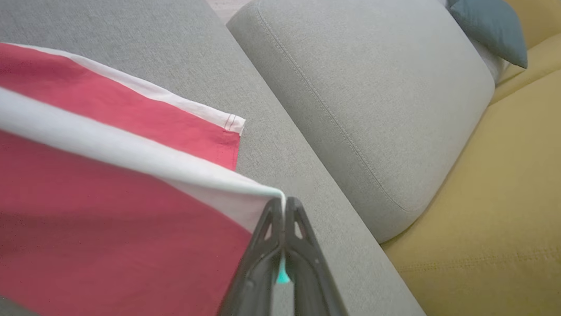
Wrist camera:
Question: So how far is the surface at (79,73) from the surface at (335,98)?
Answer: 15.3 inches.

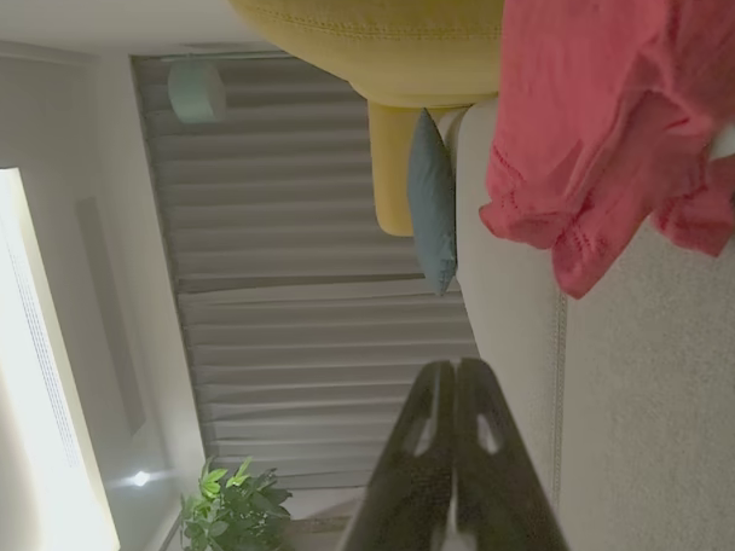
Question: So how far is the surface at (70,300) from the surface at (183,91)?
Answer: 52.1 inches.

